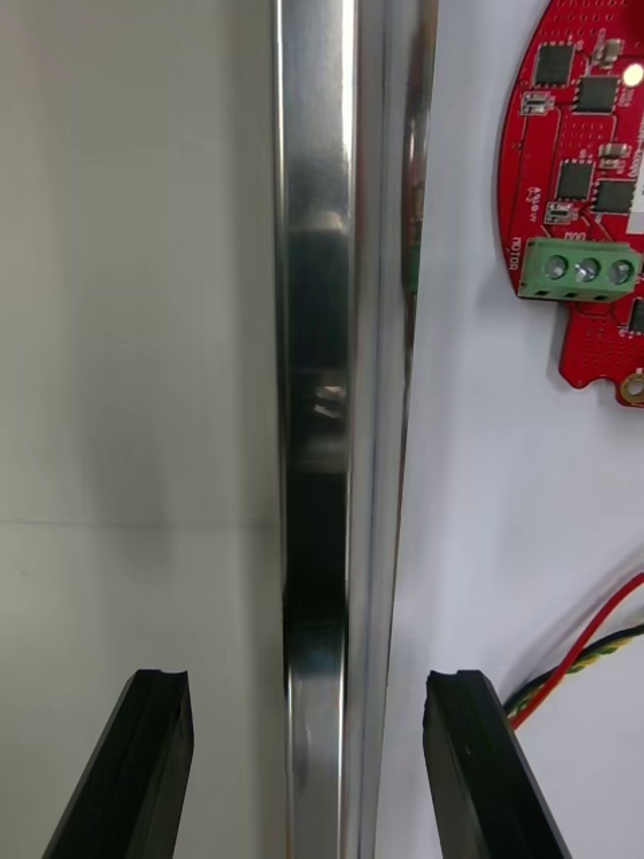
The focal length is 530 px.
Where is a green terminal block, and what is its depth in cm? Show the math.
Pixel: (553, 270)
Opposite edges: (578, 301), (582, 241)
Span in pixels = sqrt((582 - 578)^2 + (301 - 241)^2) = 60 px
Physical span ≈ 1.0 cm
Distance from the camera = focal length * physical span / span in pixels = 530 * 1.0 / 60 = 8.8 cm
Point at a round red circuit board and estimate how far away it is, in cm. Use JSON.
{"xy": [564, 153], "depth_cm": 9.2}
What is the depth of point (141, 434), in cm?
11.2
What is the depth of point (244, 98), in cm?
9.4
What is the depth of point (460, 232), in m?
0.10
